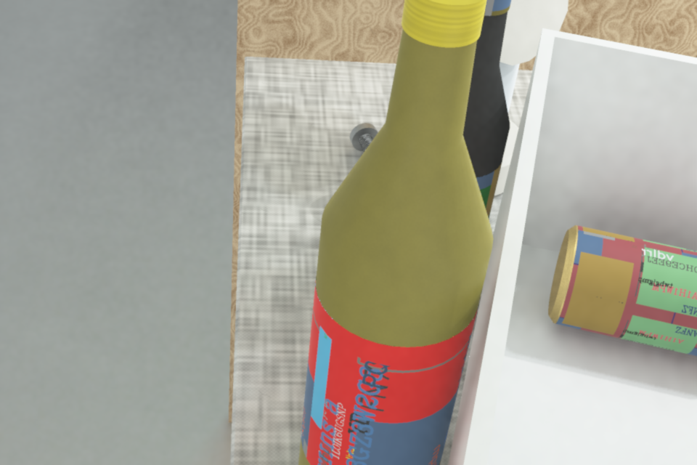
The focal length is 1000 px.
Check the photo: how much farther is pixel (46, 94) than pixel (674, 174)? -> About 1.52 m.
Check the photo: how much farther is pixel (302, 195) than pixel (671, 364)? -> About 0.11 m.
Check the photo: how much farther is pixel (198, 115) than pixel (431, 276)? -> About 1.77 m.
